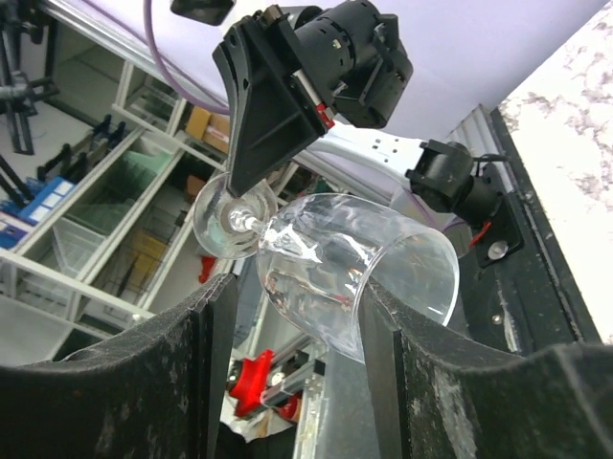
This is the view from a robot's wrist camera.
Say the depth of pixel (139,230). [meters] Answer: Its depth is about 2.341 m.
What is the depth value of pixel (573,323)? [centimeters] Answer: It's roughly 38.8 cm from the lens.
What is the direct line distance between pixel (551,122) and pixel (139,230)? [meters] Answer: Best guess: 2.291 m.
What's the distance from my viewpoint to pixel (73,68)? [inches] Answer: 121.2 in or so.
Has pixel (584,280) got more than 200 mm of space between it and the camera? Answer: yes
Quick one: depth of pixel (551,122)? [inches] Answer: The depth is 21.9 in.
